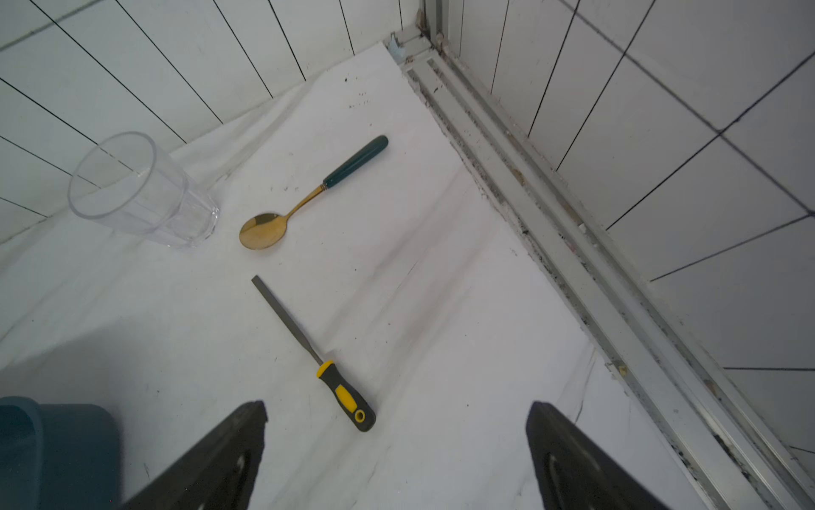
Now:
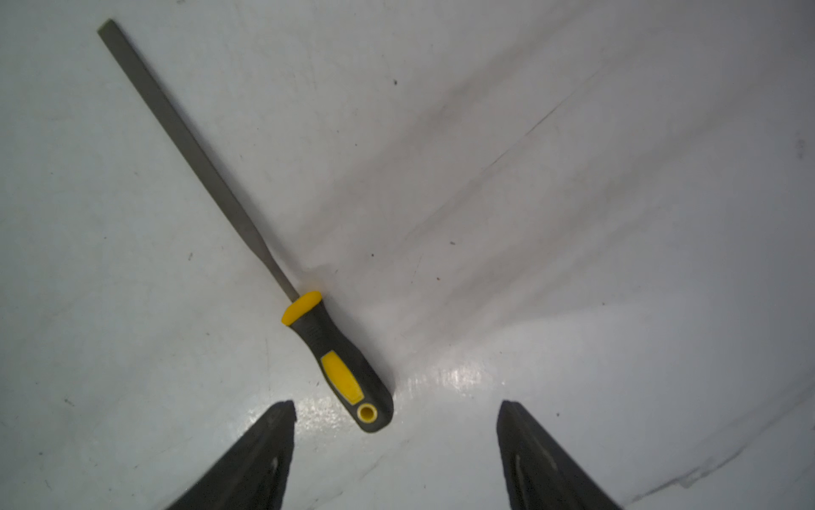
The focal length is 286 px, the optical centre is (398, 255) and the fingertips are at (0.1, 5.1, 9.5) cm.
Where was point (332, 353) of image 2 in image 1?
[340, 385]
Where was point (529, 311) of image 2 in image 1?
[432, 348]
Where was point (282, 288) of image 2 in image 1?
[316, 362]
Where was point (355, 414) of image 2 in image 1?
[354, 418]
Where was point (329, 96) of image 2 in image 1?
[331, 280]
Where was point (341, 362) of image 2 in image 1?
[345, 389]
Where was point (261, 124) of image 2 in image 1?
[307, 296]
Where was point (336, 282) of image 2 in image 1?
[340, 355]
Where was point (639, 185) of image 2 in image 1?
[458, 281]
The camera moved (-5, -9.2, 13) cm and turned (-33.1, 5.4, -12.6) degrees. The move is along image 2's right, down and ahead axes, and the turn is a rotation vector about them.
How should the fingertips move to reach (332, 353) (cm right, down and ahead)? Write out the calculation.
Match in image 1: (340, 385)
Lens distortion: small
With the camera's turn undone = (340, 385) rotated by (33.1, -5.4, 12.6) degrees = (308, 196)
Shift in y = 196 - 353 = -157 px
Pixels from centre = 196 - 255 = -59 px
Depth = (focal length · move down - pixels from centre · move ahead) / shift = (286 · (-9.2) - (-59) · 13) / (-157) = (-2631.2 - (-767)) / (-157) = -1864.2 / (-157) = 11.9 cm
Right of the camera ≈ -2.7 cm
Down from the camera ≈ 3.8 cm
From the fingertips = (right, down, depth) - fingertips = (-2.7, 3.8, 11.9) - (0.1, 5.1, 9.5) = (-2.8, -1.3, 2.4) cm
Between the fingers? no
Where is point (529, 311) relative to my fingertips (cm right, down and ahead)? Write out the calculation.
Match in image 1: (432, 348)
Lens distortion: small
With the camera's turn undone = (432, 348) rotated by (33.1, -5.4, 12.6) degrees = (402, 181)
Shift in y = 181 - 311 = -130 px
Pixels from centre = 181 - 255 = -74 px
Depth = (focal length · move down - pixels from centre · move ahead) / shift = (286 · (-9.2) - (-74) · 13) / (-130) = (-2631.2 - (-962)) / (-130) = -1669.2 / (-130) = 12.8 cm
Right of the camera = (x - centre x) · depth / focal length = (529 - 398) · 12.8 / 286 = 5.9 cm
Down from the camera = (y - centre y) · depth / focal length = (311 - 255) · 12.8 / 286 = 2.5 cm
From the fingertips = (right, down, depth) - fingertips = (5.9, 2.5, 12.8) - (0.1, 5.1, 9.5) = (5.8, -2.6, 3.3) cm
Between the fingers? no
